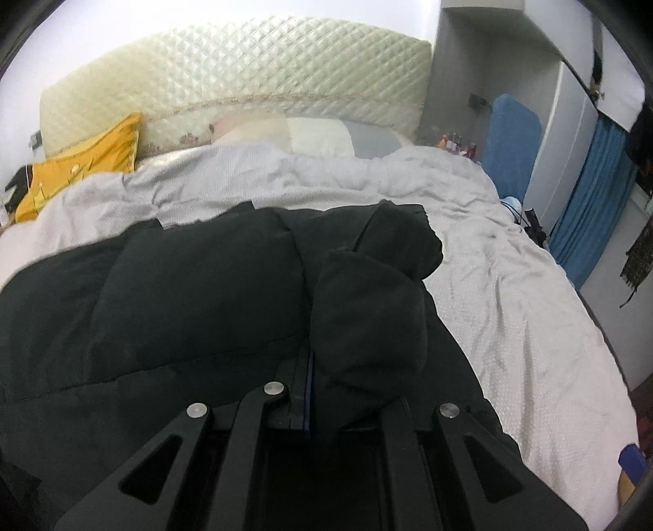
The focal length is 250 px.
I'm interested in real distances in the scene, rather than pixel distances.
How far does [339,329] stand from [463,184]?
0.679m

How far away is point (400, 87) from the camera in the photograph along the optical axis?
791mm

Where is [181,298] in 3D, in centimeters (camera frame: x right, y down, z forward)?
(-6.9, 1.2, 10.9)

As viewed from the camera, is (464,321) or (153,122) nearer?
(464,321)

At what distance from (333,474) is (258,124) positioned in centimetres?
76.2

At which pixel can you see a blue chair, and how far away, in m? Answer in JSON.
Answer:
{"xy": [514, 135], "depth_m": 0.600}

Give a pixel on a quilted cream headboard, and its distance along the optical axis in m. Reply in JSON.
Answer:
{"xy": [245, 74], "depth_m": 0.654}

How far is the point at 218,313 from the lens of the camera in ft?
0.354

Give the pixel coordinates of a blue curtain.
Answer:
[592, 204]

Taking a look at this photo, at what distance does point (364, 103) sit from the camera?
0.822m

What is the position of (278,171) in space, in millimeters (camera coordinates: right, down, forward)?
(-86, -200, 454)

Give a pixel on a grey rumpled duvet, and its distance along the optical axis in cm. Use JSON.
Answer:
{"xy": [510, 306], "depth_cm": 31.5}

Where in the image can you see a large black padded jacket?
(184, 294)

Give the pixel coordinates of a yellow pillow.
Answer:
[82,163]

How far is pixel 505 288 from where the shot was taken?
13.51 inches

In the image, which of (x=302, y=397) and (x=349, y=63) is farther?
(x=349, y=63)

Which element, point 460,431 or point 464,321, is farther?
point 464,321

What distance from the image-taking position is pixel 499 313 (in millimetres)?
305

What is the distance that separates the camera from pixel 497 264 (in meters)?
0.383

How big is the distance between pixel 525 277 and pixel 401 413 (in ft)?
1.569

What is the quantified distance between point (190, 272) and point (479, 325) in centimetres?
33.7

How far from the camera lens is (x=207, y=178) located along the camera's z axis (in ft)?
1.399

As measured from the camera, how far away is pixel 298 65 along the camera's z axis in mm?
671
